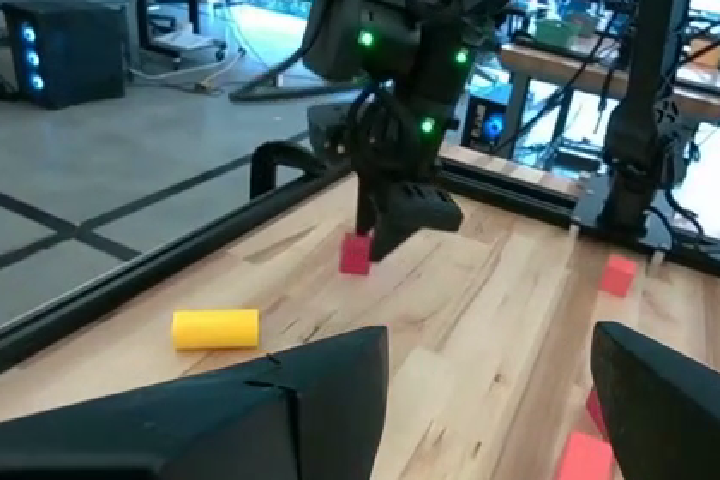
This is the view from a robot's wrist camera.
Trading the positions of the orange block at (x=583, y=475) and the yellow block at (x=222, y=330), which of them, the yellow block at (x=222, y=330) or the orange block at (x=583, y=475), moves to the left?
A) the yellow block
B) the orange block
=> B
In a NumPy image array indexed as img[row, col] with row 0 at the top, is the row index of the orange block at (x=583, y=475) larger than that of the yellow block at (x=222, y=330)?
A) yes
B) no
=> A
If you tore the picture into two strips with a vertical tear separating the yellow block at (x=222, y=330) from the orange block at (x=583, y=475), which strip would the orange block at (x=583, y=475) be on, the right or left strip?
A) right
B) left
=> A
